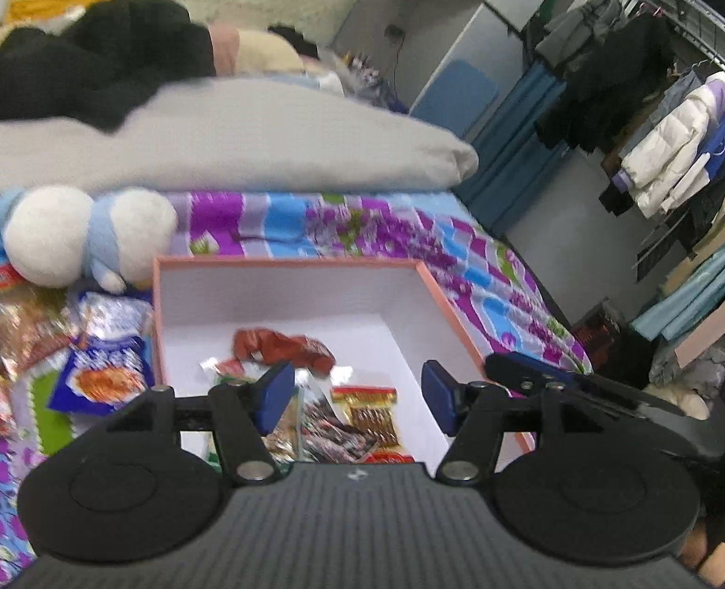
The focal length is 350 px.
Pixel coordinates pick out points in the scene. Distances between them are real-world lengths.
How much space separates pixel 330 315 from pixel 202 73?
2.086 feet

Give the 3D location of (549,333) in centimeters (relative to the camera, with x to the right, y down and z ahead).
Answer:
(42.4, 8.9, 70.7)

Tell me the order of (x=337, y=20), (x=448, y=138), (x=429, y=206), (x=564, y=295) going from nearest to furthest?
1. (x=429, y=206)
2. (x=448, y=138)
3. (x=337, y=20)
4. (x=564, y=295)

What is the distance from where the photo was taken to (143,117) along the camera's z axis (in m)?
0.484

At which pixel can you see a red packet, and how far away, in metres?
[285,345], 0.379 metres

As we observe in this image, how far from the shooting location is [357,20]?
152.7cm

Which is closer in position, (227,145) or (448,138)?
(227,145)

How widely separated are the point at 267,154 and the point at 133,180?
0.244 m

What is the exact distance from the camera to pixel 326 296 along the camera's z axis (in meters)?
0.439

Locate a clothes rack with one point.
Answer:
(701, 43)

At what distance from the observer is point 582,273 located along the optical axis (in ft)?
6.602

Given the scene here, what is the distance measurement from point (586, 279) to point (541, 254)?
38.9cm

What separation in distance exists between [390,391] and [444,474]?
0.400 metres

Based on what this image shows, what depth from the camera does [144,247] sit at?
1.051 feet

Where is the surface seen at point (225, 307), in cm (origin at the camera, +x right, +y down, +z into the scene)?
(-15.4, 1.6, 37.1)

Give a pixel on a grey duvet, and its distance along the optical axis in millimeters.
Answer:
(229, 134), 554 millimeters

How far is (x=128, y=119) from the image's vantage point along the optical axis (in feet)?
1.525

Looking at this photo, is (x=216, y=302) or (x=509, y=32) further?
(x=509, y=32)

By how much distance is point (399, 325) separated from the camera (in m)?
0.509

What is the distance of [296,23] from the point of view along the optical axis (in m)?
1.378
